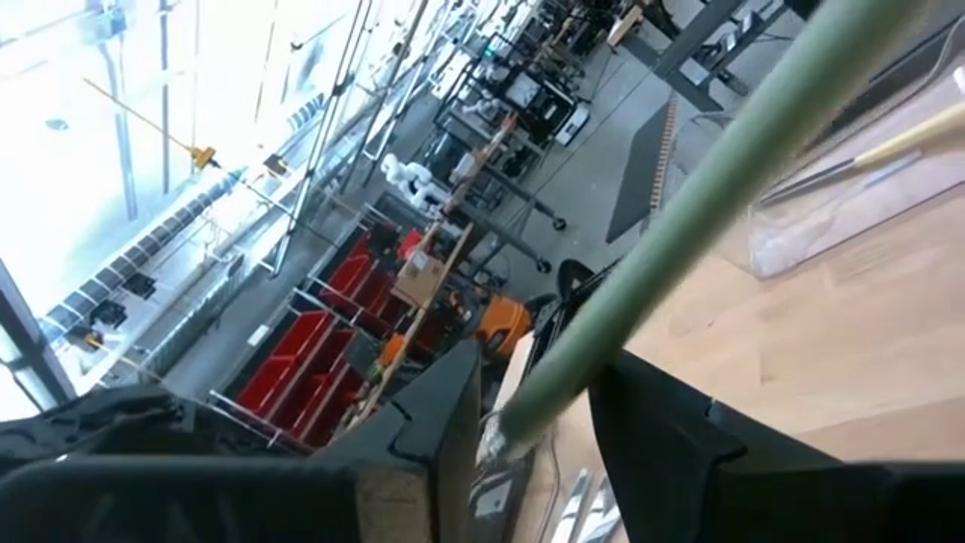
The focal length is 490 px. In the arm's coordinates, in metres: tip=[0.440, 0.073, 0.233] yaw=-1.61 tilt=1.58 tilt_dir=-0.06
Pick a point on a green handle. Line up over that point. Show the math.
Green handle: at (679, 213)
Where the gripper would land: below the picture
Gap right in the picture ≈ 0.041 m
Gap up in the picture ≈ -0.026 m (measured in the arm's xy plane; from this camera angle, the point appears above the landing spot)
Picture right, in the arm's axes = (cos(yaw), sin(yaw)) = (cos(-1.61), sin(-1.61)) = (-0.039, -0.999)
Picture up, in the arm's axes = (-sin(yaw), cos(yaw)) = (0.999, -0.039)
Move = gap right × picture right + gap up × picture up = 0.041 × (-0.039, -0.999) + (-0.026) × (0.999, -0.039) = (-0.028, -0.040) m
Goal = tip + move = (0.440, 0.073) + (-0.028, -0.040) = (0.412, 0.033) m
Length of the move = √((-0.028)² + (-0.040)²) = 0.049 m
Lined up already (within 0.02 m)? 0.049 ≥ 0.02, so no
